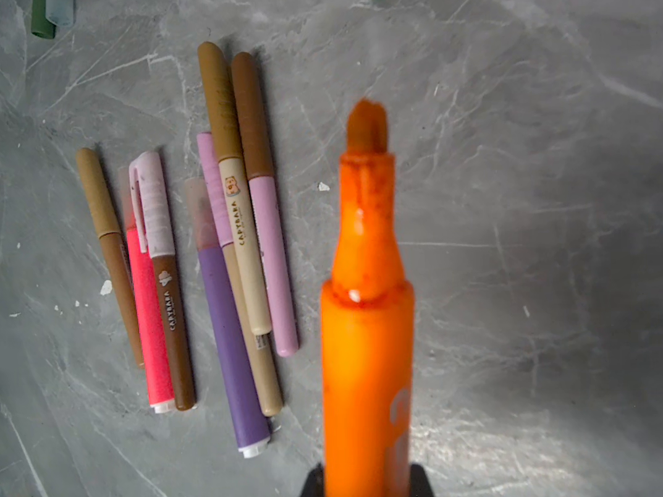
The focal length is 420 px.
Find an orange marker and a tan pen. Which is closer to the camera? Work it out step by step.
Orange marker: at (369, 290), depth ≈ 5.9 cm
Tan pen: at (109, 231), depth ≈ 25.7 cm
Depths: 5.9 < 25.7
Answer: orange marker
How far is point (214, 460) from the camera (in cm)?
22.7
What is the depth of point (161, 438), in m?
0.248
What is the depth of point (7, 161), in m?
0.337
